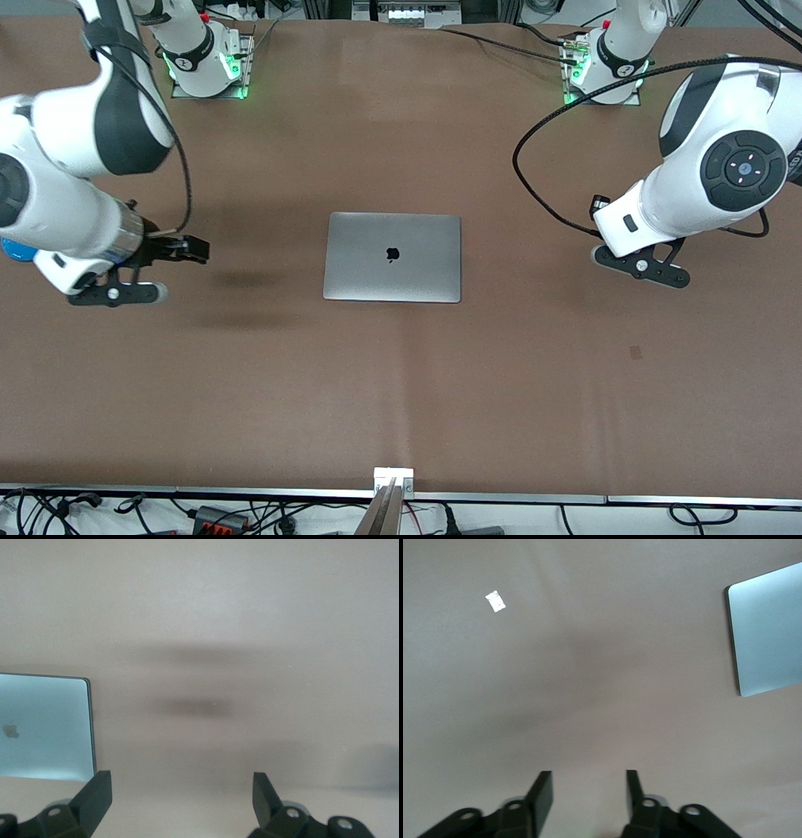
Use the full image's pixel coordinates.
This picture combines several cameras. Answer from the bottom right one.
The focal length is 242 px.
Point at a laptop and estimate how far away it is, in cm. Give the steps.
Position in the image: (767, 632)
Edge pixels: (763, 575), (775, 689)
Span in the image = √((775 − 763)² + (689 − 575)²) = 115 px
Physical span ≈ 21.1 cm
Depth = focal length × physical span / span in the image = 242 × 21.1 / 115 = 44.4 cm
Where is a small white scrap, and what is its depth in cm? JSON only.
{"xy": [496, 602], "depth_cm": 41.5}
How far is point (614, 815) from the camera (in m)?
0.608
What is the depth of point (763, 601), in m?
0.400
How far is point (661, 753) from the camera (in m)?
0.530
